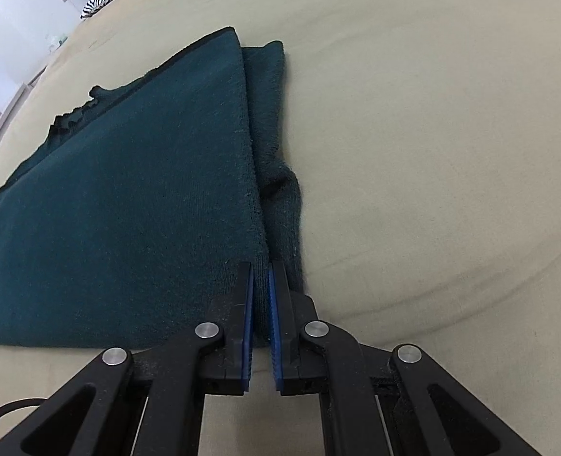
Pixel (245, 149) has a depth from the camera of 166 millimetres.
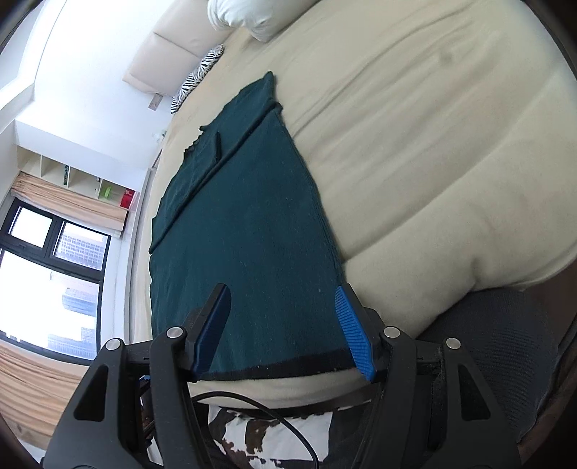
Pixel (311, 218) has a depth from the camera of 207 millimetres.
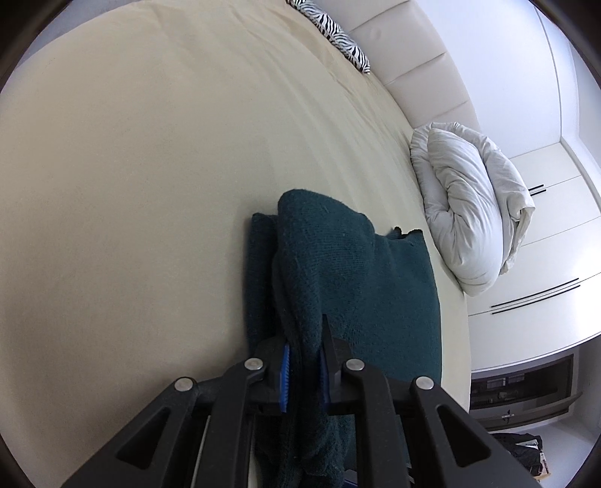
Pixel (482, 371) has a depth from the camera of 1379 millimetres.
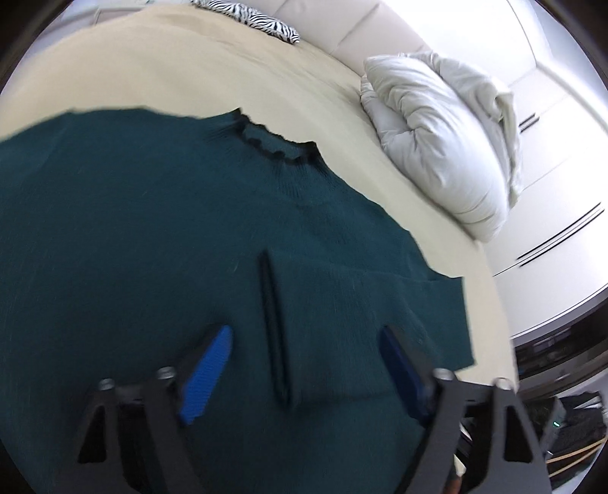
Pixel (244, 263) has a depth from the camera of 154 millimetres.
